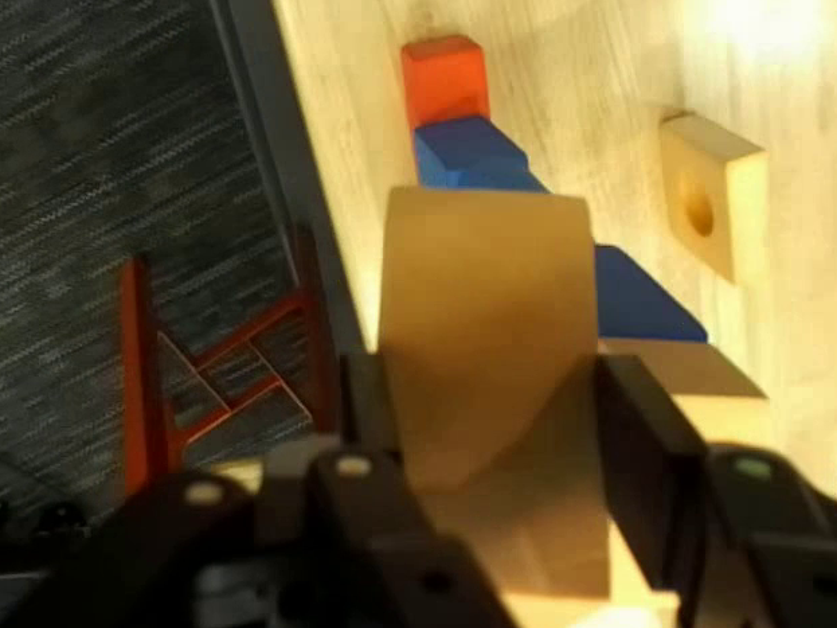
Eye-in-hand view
How much distance separates the camera from the long orange block at pixel [446, 94]?
Answer:
roughly 50.0cm
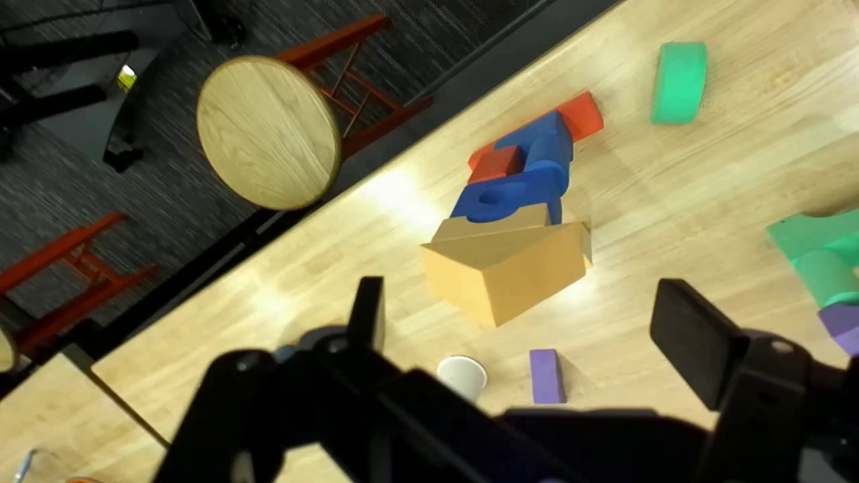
How much distance separates the camera from the green half-round block at pixel [681, 74]?
Answer:
roughly 47.6cm
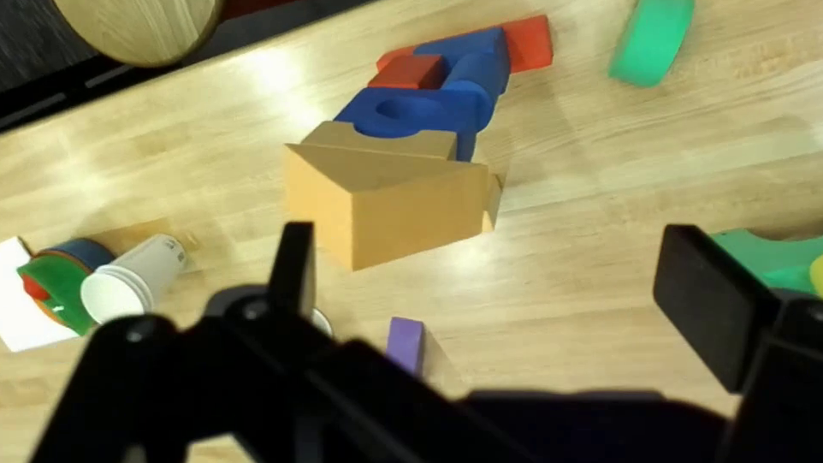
How much distance separates the camera from the orange triangular block at pixel [393, 205]?
Answer:
roughly 27.0cm
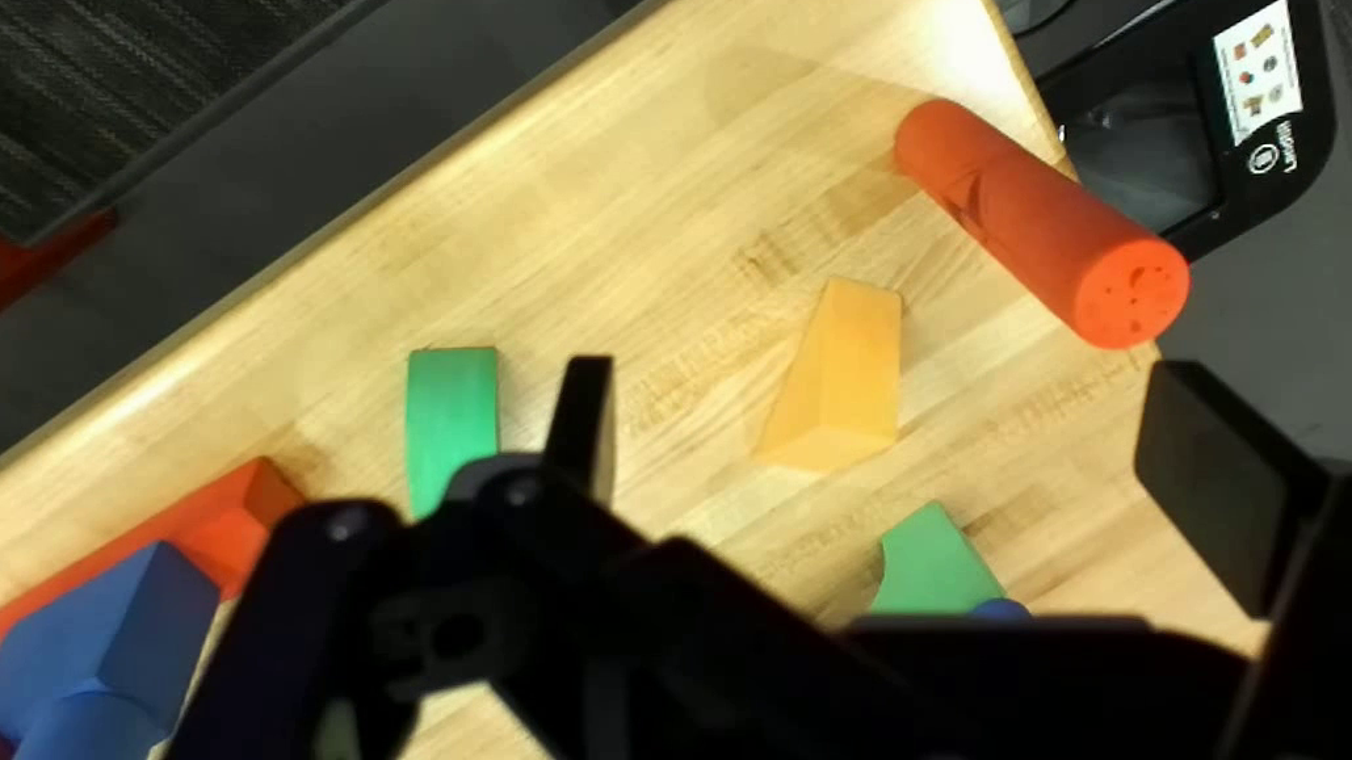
How much distance separates the camera from the red cylinder at pixel [1108, 276]?
Answer:
roughly 28.1cm
